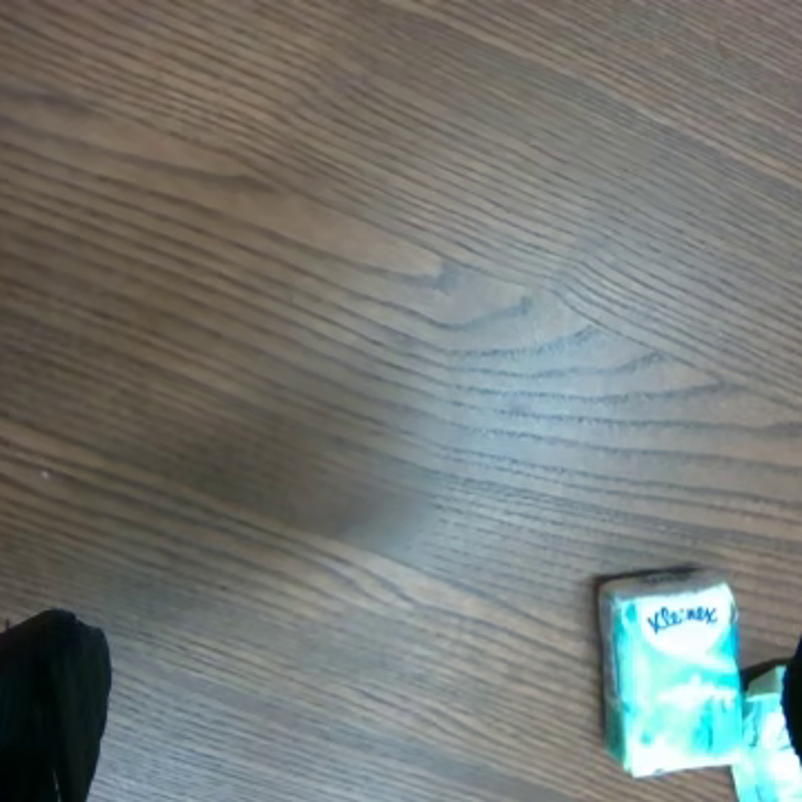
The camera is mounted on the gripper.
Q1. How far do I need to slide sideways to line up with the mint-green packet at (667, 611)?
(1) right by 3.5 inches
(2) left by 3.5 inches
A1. 1

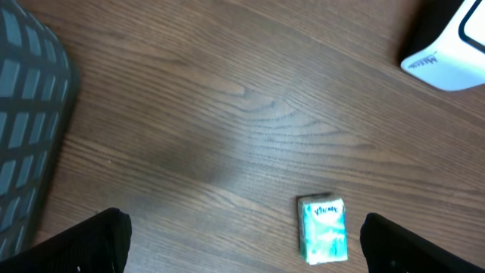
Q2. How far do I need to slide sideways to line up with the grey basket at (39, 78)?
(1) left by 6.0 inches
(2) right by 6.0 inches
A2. 1

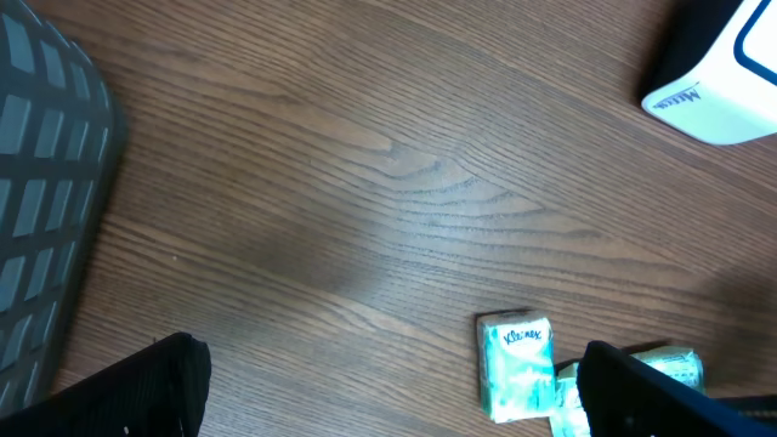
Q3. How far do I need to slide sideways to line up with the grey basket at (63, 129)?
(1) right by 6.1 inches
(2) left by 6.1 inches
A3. 2

